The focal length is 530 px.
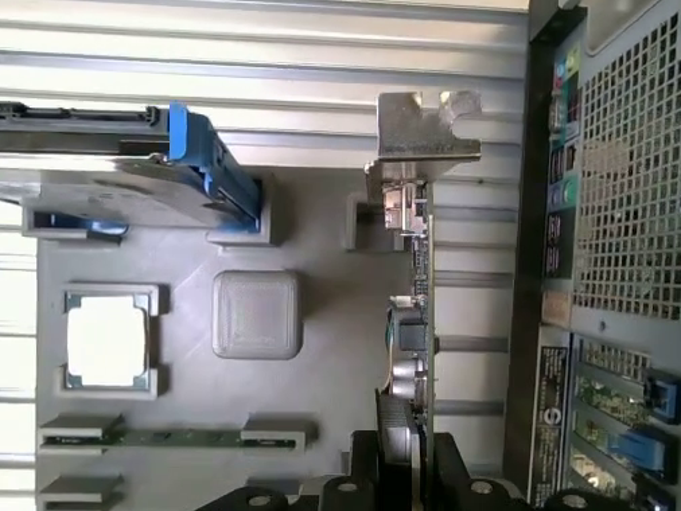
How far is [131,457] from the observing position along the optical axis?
1.000 feet

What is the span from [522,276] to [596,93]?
10.3cm

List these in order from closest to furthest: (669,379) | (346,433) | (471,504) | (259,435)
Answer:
(471,504), (669,379), (259,435), (346,433)

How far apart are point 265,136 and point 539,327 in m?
0.196

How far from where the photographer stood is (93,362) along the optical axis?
0.974ft

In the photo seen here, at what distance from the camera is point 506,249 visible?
0.317 metres

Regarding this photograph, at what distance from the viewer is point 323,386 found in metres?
0.310

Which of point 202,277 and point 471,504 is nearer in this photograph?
point 471,504

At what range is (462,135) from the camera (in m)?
0.321

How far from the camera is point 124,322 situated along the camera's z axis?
29.7cm

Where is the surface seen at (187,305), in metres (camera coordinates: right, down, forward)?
(-0.089, 0.030, 0.312)

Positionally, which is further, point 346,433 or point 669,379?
point 346,433

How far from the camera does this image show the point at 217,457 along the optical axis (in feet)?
1.001

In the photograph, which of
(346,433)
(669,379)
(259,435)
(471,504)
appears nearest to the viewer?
(471,504)

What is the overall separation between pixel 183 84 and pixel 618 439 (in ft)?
0.965

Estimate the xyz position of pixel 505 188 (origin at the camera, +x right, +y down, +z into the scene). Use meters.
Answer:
(0.100, -0.040, 0.319)

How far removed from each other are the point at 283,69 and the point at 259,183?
8.6cm

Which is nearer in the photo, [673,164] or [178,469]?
[673,164]

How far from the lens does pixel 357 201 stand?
0.275 m

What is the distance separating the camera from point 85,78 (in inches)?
12.82

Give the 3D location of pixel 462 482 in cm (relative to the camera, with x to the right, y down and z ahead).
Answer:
(2.6, 4.8, 10.8)

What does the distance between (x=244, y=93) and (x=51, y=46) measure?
4.63 inches

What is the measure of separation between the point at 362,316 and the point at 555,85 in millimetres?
171
